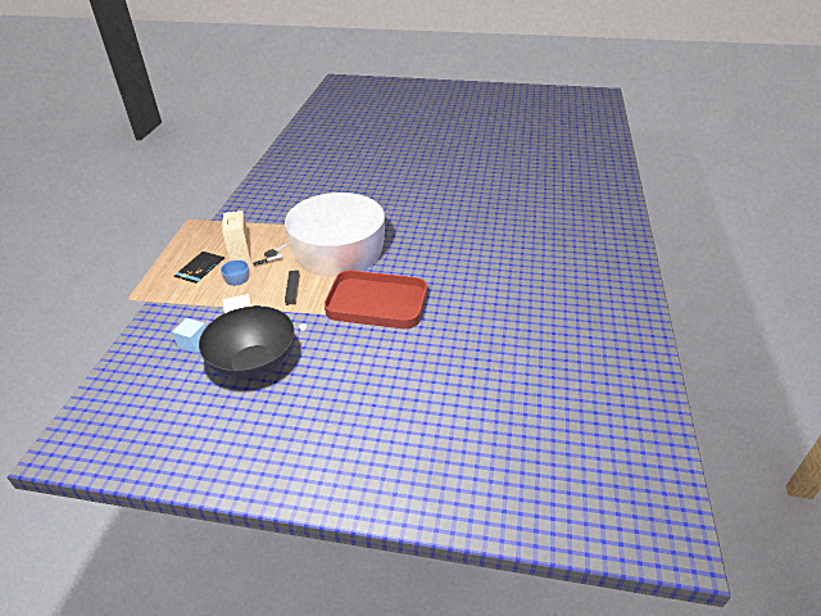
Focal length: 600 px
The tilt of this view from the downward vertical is 49°.
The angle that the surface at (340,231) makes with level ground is 2°.
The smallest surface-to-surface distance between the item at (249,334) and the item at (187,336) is 3 cm.
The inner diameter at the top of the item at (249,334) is 14 cm.
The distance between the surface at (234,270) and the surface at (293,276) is 12 cm.
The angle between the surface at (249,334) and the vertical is 48°.
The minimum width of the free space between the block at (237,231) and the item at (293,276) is 9 cm.
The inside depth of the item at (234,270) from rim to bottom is 2 cm.
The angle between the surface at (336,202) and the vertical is 2°.
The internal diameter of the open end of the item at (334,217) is 18 cm.
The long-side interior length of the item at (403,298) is 16 cm.
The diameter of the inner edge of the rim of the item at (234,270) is 5 cm.
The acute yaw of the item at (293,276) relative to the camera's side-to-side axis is 87°.
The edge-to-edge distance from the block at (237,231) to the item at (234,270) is 2 cm.
